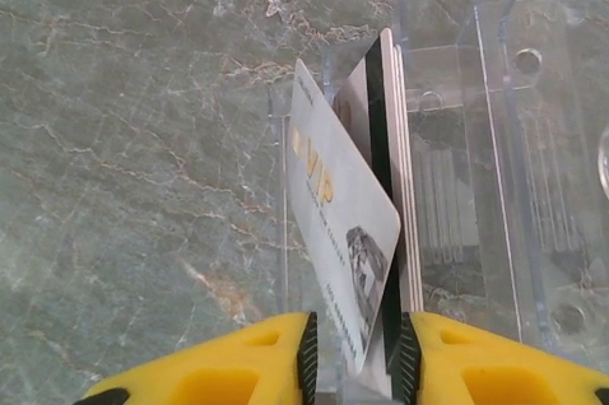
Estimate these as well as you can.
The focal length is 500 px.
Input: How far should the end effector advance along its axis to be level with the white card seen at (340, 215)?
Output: about 44 millimeters
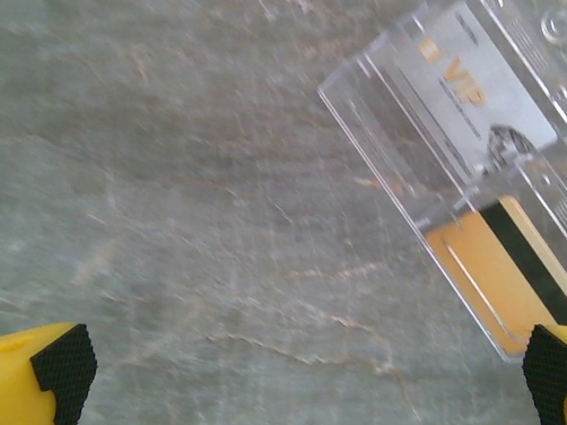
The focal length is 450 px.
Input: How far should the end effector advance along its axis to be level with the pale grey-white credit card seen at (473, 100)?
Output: about 163 millimeters
